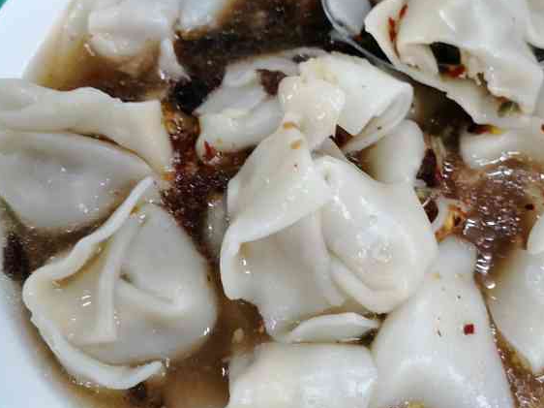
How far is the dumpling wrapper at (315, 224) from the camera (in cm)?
18.4
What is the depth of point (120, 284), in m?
0.173
